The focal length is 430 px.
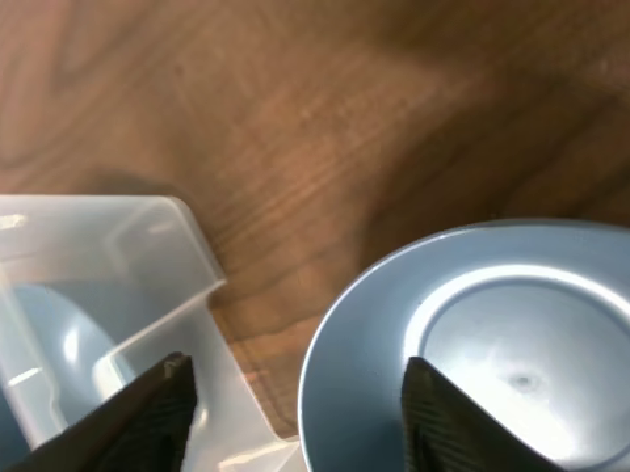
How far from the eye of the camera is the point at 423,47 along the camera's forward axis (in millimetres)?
190

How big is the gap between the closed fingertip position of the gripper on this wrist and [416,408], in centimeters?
2.7

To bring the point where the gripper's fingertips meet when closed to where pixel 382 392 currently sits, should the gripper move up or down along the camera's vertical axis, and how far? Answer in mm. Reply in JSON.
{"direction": "down", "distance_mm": 41}

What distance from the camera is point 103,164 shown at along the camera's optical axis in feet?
0.93

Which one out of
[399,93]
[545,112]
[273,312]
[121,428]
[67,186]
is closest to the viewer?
[121,428]

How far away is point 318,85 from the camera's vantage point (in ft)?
0.70

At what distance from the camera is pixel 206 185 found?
0.826 feet

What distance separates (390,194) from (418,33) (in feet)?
0.24

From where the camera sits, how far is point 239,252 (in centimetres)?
25.0

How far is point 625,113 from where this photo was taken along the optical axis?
166 mm

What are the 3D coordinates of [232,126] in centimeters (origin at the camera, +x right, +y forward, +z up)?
(-4.6, 23.7, 6.2)

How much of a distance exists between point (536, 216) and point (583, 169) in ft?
0.08

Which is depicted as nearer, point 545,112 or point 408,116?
point 545,112

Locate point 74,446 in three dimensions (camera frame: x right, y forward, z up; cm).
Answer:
(-3.5, 6.0, -3.1)

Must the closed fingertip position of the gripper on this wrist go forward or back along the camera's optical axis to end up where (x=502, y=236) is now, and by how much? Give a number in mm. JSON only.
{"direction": "forward", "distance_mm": 84}

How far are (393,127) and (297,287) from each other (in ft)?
0.33

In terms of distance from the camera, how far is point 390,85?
0.20 meters

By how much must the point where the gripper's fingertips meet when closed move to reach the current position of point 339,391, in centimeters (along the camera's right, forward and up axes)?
(1.6, 9.1, -3.3)

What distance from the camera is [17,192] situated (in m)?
0.33

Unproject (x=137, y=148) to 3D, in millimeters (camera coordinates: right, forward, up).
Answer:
(-115, 269, 57)

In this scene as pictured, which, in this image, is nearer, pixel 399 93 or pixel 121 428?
pixel 121 428

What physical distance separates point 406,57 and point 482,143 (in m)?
0.05

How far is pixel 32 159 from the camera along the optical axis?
1.034 ft

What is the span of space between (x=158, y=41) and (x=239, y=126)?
7.7cm

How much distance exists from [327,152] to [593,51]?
0.12 meters

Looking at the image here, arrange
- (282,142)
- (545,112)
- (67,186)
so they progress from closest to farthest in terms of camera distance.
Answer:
(545,112) < (282,142) < (67,186)
